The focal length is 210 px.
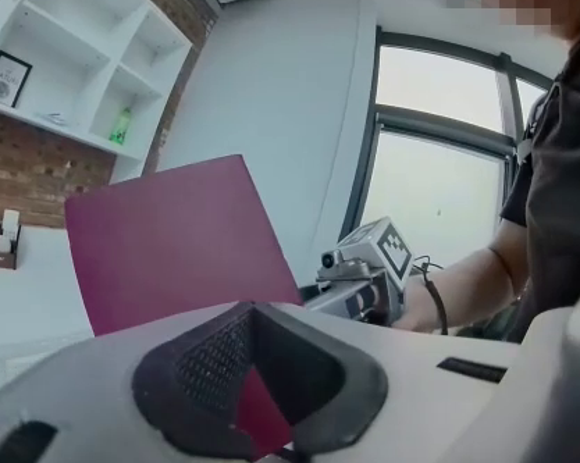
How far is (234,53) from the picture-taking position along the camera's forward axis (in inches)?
39.89

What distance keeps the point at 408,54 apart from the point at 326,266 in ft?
5.494

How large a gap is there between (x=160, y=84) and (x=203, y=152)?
0.432 m

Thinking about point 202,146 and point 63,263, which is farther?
point 202,146

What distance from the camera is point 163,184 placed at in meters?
0.166

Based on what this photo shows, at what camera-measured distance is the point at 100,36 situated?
0.445 metres

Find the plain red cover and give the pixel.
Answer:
(174, 250)

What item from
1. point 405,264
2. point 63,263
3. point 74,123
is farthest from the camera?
point 63,263

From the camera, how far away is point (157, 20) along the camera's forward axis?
515 mm

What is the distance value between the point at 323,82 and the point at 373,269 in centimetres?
102.5

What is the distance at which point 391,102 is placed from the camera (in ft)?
3.681

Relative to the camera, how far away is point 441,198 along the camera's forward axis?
1.063m

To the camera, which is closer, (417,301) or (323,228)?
(417,301)

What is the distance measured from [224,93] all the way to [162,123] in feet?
1.475

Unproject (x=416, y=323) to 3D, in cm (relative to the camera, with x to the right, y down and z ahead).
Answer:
(16.5, 12.1, 25.7)

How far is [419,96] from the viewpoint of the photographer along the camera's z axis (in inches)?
42.99

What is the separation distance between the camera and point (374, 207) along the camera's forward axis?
114.0cm

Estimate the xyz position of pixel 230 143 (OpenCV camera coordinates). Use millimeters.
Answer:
(-308, -460, 1011)
